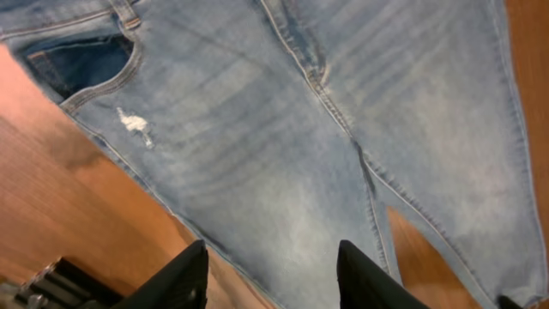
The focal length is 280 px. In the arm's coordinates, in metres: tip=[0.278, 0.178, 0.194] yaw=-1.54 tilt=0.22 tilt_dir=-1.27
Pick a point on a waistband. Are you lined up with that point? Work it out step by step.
Waistband: at (29, 16)
Going straight down, the gripper lands at: (230, 110)
Offset right in the picture ≈ -0.154 m
Offset up in the picture ≈ 0.083 m
Picture right, in the arm's axes = (cos(yaw), sin(yaw)) = (cos(-1.54), sin(-1.54)) = (0.031, -1.000)
Picture up, in the arm's axes = (-sin(yaw), cos(yaw)) = (1.000, 0.031)
Move = offset right * picture right + offset up * picture up = -0.154 * (0.031, -1.000) + 0.083 * (1.000, 0.031) = (0.078, 0.157) m
Target = tip + move = (0.278, 0.178) + (0.078, 0.157) = (0.356, 0.335) m
Length of the move = sqrt(0.078^2 + 0.157^2) = 0.175 m
Lined up (within 0.02 m)? 0.175 >= 0.02, so no
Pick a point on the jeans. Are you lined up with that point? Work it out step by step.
Jeans: at (290, 114)
Going straight down, the gripper lands at: (230, 110)
Offset right in the picture ≈ 0.063 m
Offset up in the picture ≈ -0.007 m
Picture right, in the arm's axes = (cos(yaw), sin(yaw)) = (cos(-1.54), sin(-1.54)) = (0.031, -1.000)
Picture up, in the arm's axes = (-sin(yaw), cos(yaw)) = (1.000, 0.031)
Move = offset right * picture right + offset up * picture up = 0.063 * (0.031, -1.000) + (-0.007) * (1.000, 0.031) = (-0.005, -0.063) m
Target = tip + move = (0.278, 0.178) + (-0.005, -0.063) = (0.273, 0.115) m
Length of the move = sqrt((-0.005)^2 + (-0.063)^2) = 0.063 m
Lined up (within 0.02 m)? 0.063 >= 0.02, so no
